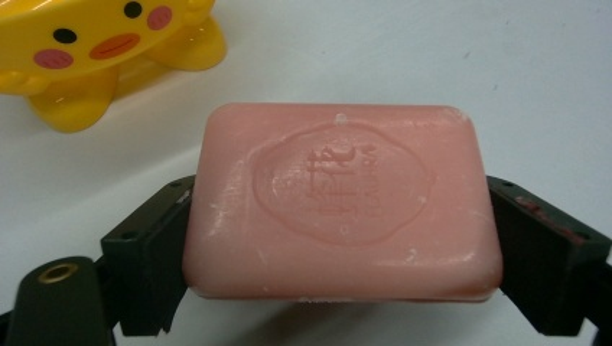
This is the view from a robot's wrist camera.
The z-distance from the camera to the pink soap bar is 6.8 centimeters.
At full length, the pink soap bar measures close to 6.8 centimeters.
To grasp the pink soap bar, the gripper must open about 4.5 centimeters.
